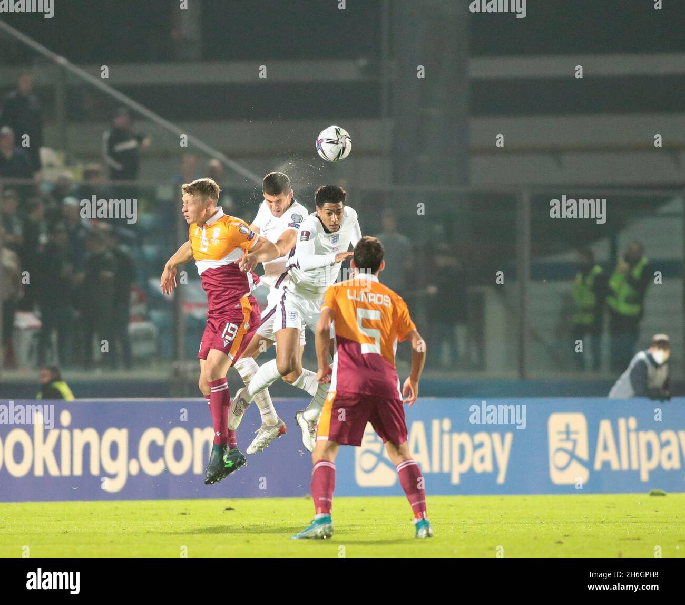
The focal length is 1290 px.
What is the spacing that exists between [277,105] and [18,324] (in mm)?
12094

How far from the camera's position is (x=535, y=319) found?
52.7ft

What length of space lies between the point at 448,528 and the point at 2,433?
4837 millimetres

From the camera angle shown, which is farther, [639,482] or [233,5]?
[233,5]

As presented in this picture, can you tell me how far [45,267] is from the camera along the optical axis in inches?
587

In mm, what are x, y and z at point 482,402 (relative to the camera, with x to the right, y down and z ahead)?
(1478, 1058, 13602)

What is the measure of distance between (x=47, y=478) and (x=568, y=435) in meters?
5.42

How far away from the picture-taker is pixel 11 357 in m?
14.5

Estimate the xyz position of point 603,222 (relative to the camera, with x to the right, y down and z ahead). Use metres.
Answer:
(3.37, -1.03, 16.66)

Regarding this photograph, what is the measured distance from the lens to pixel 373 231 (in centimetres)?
1558

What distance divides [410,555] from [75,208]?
8.17 meters

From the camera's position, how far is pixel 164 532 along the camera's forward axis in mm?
9820

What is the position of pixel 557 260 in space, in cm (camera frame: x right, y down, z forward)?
(273, -54, 1636)

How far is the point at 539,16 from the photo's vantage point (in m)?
26.6

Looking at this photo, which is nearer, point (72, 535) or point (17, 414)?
point (72, 535)

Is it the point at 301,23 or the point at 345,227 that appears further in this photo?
the point at 301,23

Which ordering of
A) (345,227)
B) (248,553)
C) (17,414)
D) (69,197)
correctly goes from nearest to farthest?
(248,553), (345,227), (17,414), (69,197)

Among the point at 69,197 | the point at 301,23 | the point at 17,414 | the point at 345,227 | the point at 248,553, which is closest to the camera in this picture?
the point at 248,553

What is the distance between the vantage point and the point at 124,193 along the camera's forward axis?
1491 cm

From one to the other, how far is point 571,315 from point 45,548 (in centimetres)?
912

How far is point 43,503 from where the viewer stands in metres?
12.5

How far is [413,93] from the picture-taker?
1861cm

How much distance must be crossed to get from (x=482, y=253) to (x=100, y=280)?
473cm
